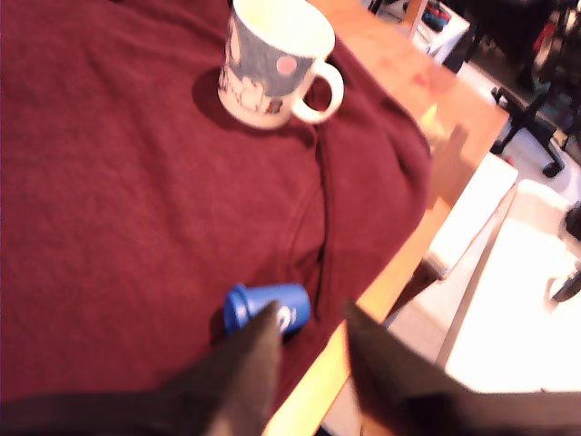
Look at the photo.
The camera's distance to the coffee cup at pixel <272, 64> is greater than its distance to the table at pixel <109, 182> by 0.040 meters.
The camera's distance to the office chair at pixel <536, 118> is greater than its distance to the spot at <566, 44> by 2.013 meters.
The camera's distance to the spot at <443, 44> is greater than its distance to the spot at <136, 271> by 1.428 meters.
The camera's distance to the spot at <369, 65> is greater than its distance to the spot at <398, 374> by 0.428 meters.
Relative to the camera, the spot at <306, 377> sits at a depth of 0.240 meters.
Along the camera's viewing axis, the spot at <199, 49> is 0.382 meters out.
